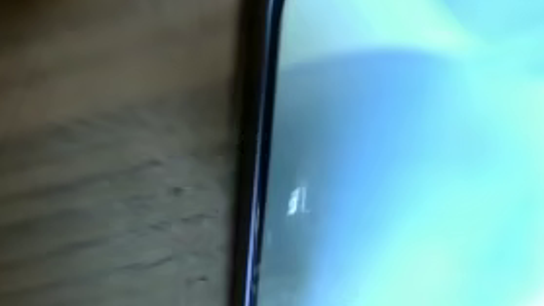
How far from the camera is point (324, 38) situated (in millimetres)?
91

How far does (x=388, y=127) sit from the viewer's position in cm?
10.2

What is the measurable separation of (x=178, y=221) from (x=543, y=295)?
7.6 centimetres

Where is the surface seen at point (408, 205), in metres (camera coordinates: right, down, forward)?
(0.022, 0.009, 0.111)

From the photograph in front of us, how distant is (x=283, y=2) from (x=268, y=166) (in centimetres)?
2.7

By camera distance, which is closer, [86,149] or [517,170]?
[86,149]

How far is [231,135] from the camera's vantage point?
99mm

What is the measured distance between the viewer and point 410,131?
0.339 feet

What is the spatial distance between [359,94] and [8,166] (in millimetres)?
53

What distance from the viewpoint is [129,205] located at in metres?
0.100

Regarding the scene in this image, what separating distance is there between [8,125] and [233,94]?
0.033 meters

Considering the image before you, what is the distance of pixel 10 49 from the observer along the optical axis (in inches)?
3.18

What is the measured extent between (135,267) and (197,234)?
12mm

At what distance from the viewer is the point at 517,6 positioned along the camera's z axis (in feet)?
0.320

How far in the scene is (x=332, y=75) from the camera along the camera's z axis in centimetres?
9.4

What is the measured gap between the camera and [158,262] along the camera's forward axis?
0.108 m

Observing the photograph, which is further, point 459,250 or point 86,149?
point 459,250

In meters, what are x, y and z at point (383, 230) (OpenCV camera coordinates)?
(0.018, 0.013, 0.113)

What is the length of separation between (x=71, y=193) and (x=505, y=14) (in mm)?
70

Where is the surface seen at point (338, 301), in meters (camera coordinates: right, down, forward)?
(0.012, 0.027, 0.119)

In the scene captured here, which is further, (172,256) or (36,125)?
(172,256)
